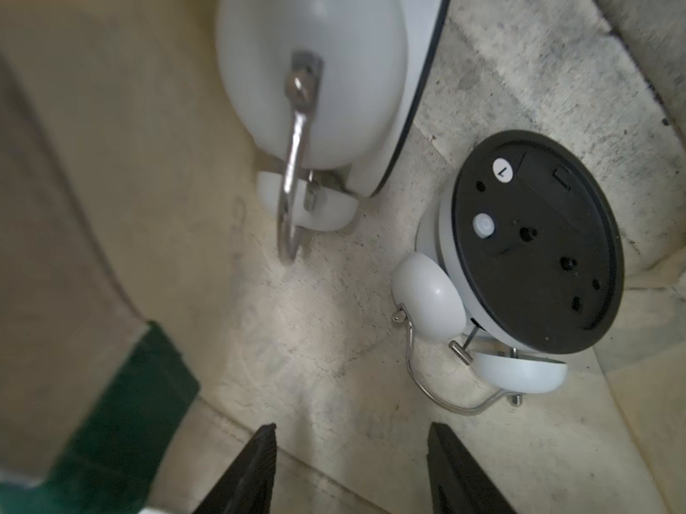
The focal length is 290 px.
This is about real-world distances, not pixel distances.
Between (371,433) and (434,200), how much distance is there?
13.4cm

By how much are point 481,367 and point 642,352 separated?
0.091 meters

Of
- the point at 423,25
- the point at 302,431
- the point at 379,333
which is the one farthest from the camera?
the point at 379,333

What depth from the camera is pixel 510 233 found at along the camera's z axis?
153 mm

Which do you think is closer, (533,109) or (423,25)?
(423,25)

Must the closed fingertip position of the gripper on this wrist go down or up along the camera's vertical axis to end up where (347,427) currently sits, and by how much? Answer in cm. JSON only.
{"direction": "down", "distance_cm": 2.9}

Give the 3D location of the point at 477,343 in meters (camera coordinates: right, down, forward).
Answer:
(0.085, 0.051, 0.176)

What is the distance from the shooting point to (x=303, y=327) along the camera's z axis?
6.11 inches

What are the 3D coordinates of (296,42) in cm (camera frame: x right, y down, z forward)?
(-1.1, -4.6, 6.9)

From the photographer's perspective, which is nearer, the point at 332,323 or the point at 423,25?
the point at 423,25

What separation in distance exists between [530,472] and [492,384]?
4.7 cm

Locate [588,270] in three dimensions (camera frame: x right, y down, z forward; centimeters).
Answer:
(13.8, 0.7, 15.6)

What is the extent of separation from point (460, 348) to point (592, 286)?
7.9 cm

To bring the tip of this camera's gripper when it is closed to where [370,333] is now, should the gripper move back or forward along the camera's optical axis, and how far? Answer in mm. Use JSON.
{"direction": "forward", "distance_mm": 74}

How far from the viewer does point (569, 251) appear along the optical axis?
0.157 metres

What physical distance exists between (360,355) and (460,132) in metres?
0.142

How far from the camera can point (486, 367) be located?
15.8cm

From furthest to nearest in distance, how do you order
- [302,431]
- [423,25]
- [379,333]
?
1. [379,333]
2. [302,431]
3. [423,25]

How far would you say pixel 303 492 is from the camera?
130 mm

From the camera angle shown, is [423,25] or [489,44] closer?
[423,25]

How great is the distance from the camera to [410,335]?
170mm

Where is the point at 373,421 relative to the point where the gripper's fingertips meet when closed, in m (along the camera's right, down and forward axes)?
(0.012, 0.028, 0.059)

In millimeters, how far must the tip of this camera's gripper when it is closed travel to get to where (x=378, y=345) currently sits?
75

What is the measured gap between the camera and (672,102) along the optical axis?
15.2 cm

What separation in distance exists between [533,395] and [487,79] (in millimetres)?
175

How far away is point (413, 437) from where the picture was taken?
0.156 metres

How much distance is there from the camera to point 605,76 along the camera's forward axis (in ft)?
0.513
